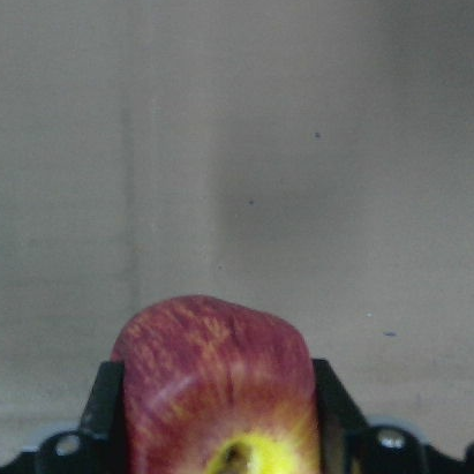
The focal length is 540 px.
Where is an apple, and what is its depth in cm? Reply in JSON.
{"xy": [220, 392], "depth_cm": 13.3}
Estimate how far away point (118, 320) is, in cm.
27.8
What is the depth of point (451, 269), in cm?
28.1
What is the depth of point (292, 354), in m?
0.143
